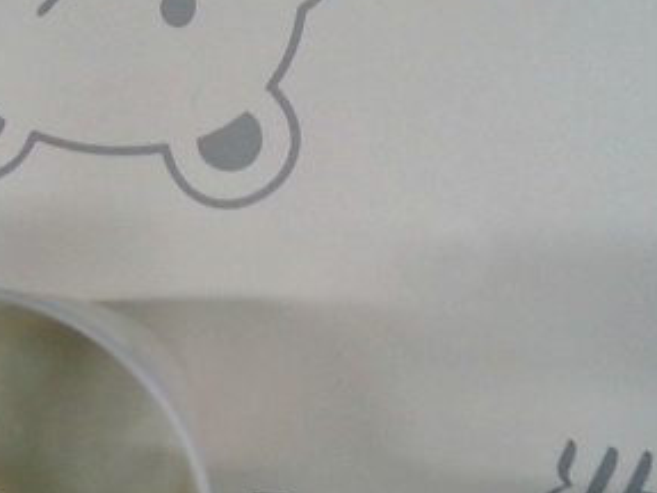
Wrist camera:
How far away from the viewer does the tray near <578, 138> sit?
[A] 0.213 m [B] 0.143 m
[A] 0.213 m
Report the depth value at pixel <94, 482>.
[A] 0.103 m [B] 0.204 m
[B] 0.204 m
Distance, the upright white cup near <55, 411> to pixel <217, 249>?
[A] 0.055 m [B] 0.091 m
[A] 0.055 m
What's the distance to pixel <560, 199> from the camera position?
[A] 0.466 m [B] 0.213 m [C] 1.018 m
[B] 0.213 m
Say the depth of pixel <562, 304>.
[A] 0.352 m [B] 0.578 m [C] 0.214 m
[C] 0.214 m
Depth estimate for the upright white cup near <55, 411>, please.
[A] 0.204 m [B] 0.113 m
[A] 0.204 m
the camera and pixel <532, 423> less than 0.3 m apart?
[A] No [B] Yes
[B] Yes
